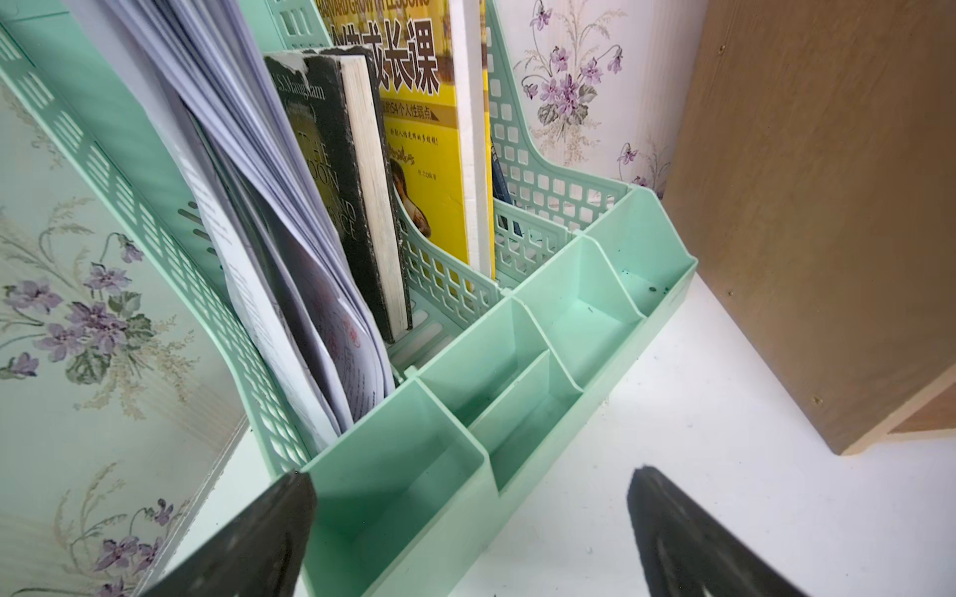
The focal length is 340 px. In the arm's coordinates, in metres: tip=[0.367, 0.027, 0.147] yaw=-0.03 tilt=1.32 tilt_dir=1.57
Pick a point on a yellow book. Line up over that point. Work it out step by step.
Yellow book: at (429, 171)
Going straight down, the gripper lands at: (510, 589)
Offset right in the image ≈ -0.037 m
Offset up in the image ≈ 0.246 m
Image right, in the arm's axes = (cos(yaw), sin(yaw)) = (cos(-0.03), sin(-0.03)) = (1.000, -0.030)
Image up, in the arm's axes = (-sin(yaw), cos(yaw)) = (0.030, 1.000)
Move = offset right × image right + offset up × image up = -0.037 × (1.000, -0.030) + 0.246 × (0.030, 1.000) = (-0.030, 0.247) m
Goal = tip + move = (0.367, 0.027) + (-0.030, 0.247) = (0.337, 0.274) m
Distance to move = √((-0.030)² + 0.247²) = 0.249 m
Lined up before moving (within 0.02 m)? 0.249 ≥ 0.02, so no
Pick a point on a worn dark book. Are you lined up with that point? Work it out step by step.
Worn dark book: at (331, 171)
Going straight down, the gripper lands at: (510, 589)
Offset right in the image ≈ -0.108 m
Offset up in the image ≈ 0.218 m
Image right, in the arm's axes = (cos(yaw), sin(yaw)) = (cos(-0.03), sin(-0.03)) = (1.000, -0.030)
Image up, in the arm's axes = (-sin(yaw), cos(yaw)) = (0.030, 1.000)
Move = offset right × image right + offset up × image up = -0.108 × (1.000, -0.030) + 0.218 × (0.030, 1.000) = (-0.101, 0.221) m
Goal = tip + move = (0.367, 0.027) + (-0.101, 0.221) = (0.266, 0.248) m
Distance to move = √((-0.101)² + 0.221²) = 0.243 m
Lined up (within 0.02 m)? 0.243 ≥ 0.02, so no
